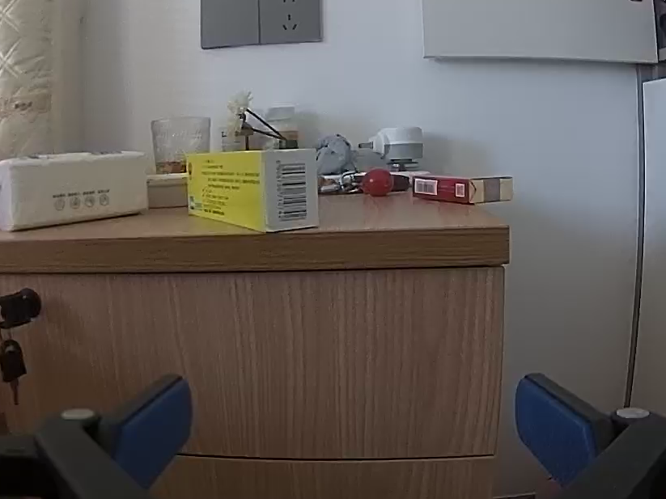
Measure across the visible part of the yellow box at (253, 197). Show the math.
Actual span ≈ 5.3 cm
Opposite edges: (253, 150), (253, 230)
Span in pixels = 230 - 150 = 80 px
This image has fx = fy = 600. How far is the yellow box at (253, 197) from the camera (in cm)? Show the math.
Distance = focal length * actual span / span in pixels = 600 * 5.3 / 80 = 39.8 cm
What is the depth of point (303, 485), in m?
0.428
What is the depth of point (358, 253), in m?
0.391
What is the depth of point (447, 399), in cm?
41.1
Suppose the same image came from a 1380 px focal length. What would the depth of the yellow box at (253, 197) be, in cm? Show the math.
Distance = focal length * actual span / span in pixels = 1380 * 5.3 / 80 = 91.4 cm
